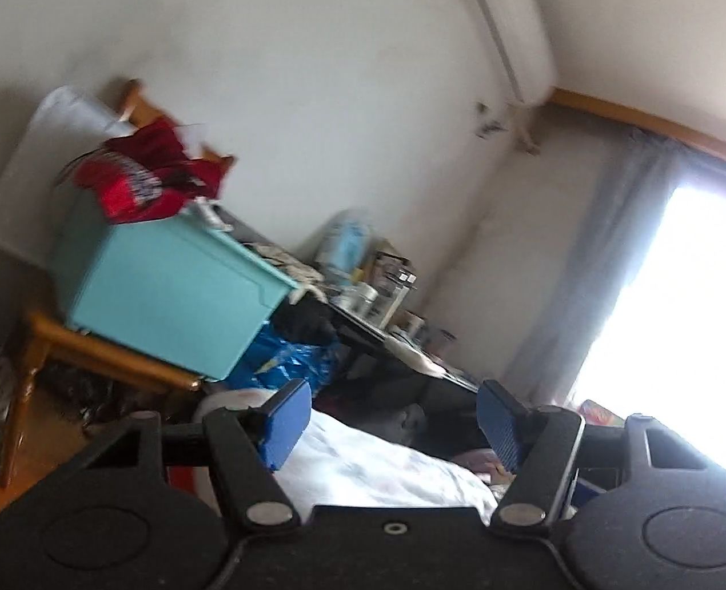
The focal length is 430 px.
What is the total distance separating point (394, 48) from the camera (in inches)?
57.43

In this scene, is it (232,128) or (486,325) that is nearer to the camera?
(232,128)

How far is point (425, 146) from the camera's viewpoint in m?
1.804

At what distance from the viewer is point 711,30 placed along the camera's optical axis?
3.405ft

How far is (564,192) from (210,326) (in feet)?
6.319

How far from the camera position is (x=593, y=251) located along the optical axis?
1.790m

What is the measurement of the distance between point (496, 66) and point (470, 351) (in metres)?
1.436

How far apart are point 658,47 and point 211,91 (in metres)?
1.890

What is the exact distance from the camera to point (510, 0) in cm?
144.2

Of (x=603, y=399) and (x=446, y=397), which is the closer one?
(x=603, y=399)

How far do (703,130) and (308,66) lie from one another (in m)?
1.991

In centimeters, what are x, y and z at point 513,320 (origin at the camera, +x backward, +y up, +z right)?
(-199.7, -12.6, 73.6)

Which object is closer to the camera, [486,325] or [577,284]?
[577,284]

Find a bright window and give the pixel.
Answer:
[709,334]

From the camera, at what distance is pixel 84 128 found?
81.4 cm

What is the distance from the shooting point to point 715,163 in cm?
161.9

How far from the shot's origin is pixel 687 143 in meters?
1.652

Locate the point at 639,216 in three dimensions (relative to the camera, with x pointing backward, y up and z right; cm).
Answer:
(-171.6, 37.8, 132.8)
